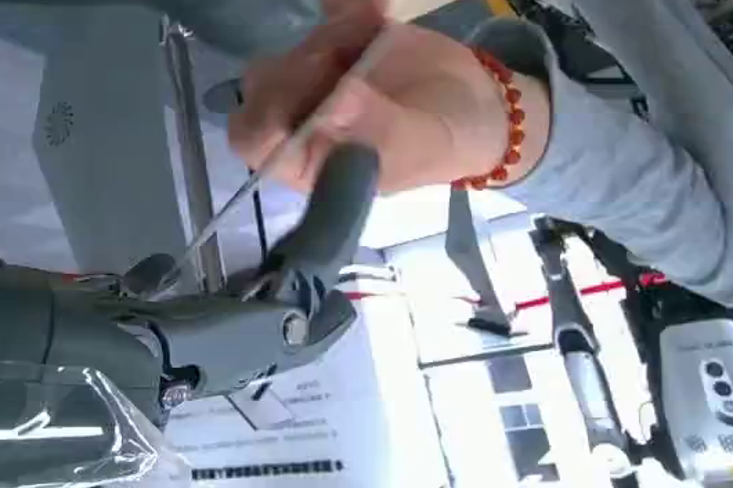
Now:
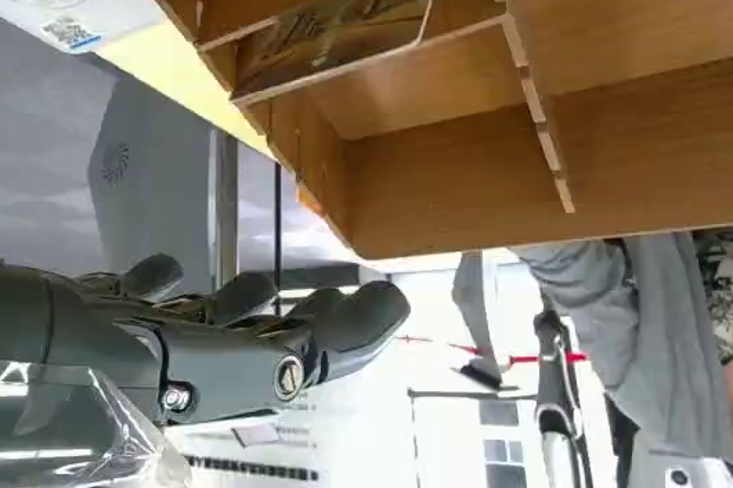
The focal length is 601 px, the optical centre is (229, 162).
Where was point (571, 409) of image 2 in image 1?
[590, 326]
